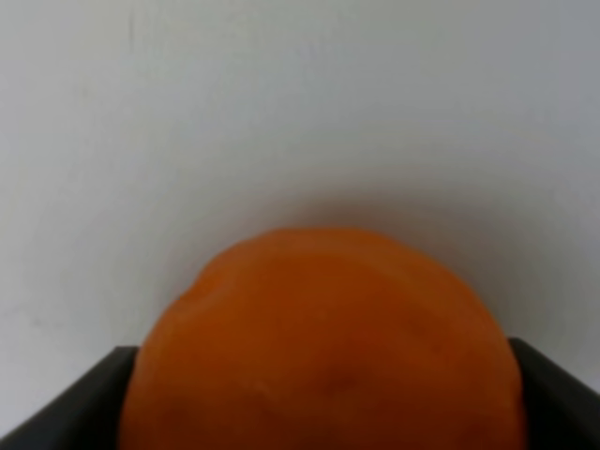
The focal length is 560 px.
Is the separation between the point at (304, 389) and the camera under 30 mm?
No
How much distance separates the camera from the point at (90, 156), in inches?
5.0 in from the camera.
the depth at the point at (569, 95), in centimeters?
That's 11.8 cm.
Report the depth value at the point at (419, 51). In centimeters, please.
It's roughly 11.8 cm from the lens.
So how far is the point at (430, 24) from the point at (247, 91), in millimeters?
Around 40 mm.
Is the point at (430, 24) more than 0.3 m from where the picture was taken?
No
